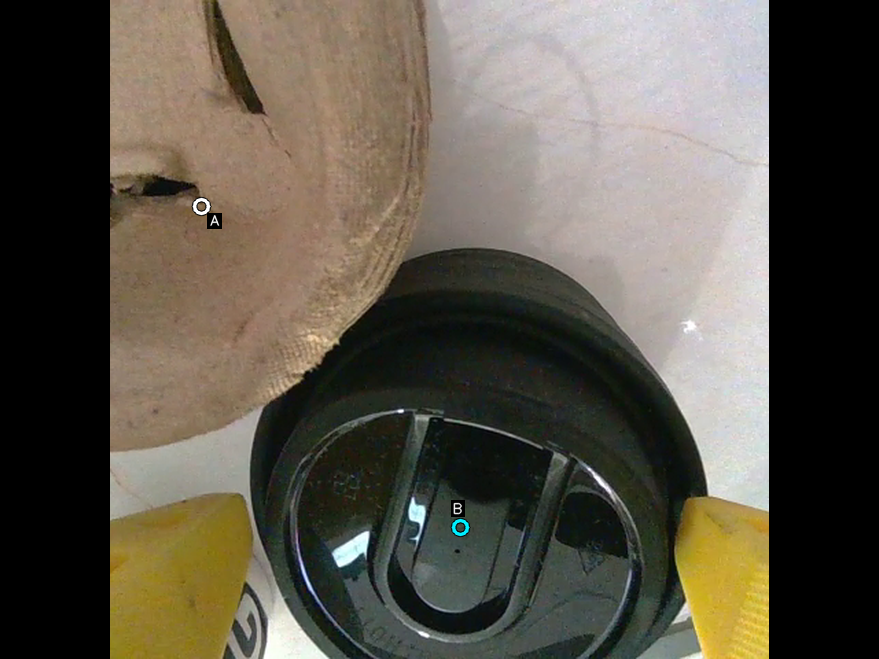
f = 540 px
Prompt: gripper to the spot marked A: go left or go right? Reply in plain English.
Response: Left!

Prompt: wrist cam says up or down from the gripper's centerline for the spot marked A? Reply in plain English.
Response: Up, in the image.

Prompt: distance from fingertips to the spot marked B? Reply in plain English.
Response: That's about 0.004 m.

